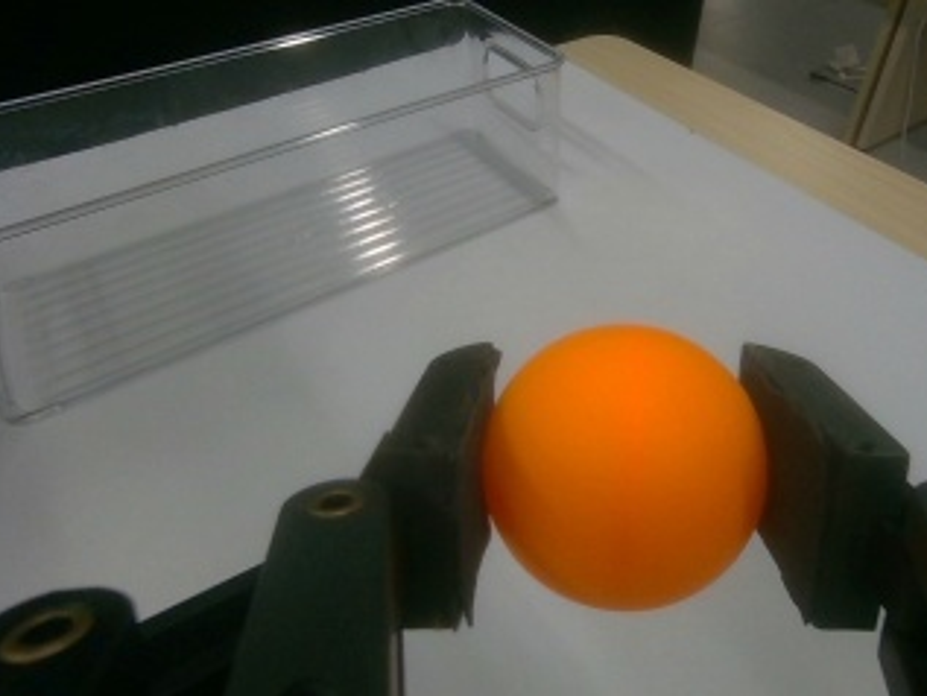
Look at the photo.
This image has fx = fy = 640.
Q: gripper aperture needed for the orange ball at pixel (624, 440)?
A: 36 mm
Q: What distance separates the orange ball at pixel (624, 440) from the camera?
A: 76 mm
